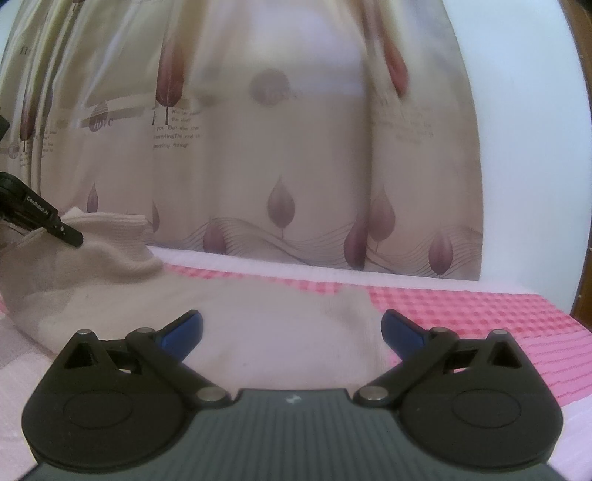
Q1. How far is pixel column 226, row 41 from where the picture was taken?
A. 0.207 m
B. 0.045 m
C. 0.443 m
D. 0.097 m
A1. C.

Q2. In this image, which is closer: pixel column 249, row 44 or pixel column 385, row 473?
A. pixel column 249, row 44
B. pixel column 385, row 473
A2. B.

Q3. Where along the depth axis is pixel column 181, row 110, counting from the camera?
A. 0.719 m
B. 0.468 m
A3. B.

